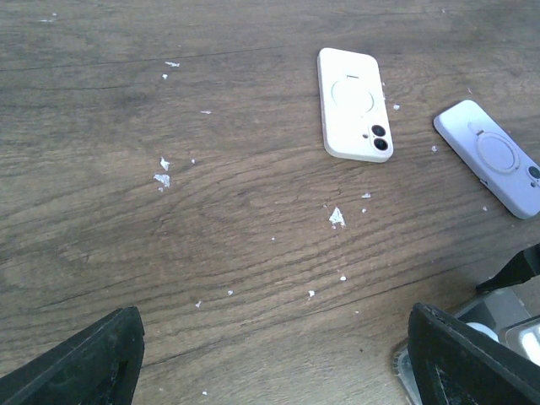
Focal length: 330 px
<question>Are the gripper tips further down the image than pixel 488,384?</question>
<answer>No</answer>
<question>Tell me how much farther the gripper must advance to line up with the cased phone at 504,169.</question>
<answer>11.2 inches</answer>
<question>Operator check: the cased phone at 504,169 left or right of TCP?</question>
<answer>Right</answer>
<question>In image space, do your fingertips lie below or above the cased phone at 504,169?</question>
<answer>Below</answer>
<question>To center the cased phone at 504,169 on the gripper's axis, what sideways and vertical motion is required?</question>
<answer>10.4 inches to the right, 1.9 inches down</answer>
